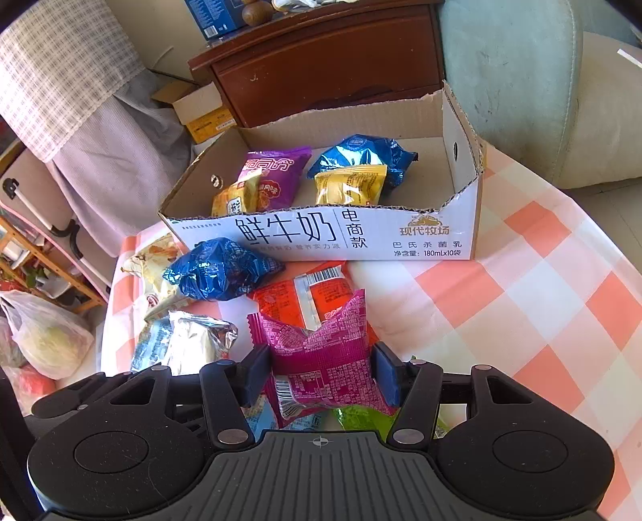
depth at the spot at pixel (x=133, y=361)	0.262 m
lens-to-spot at pixel (x=523, y=114) distance	0.321 m
the spot at pixel (x=523, y=114) to the spot at pixel (x=442, y=272) straight line	0.324 m
spatial distance the spot at pixel (x=101, y=214) to the spot at pixel (x=474, y=280)	0.758 m
depth at the spot at pixel (x=101, y=214)	0.568 m
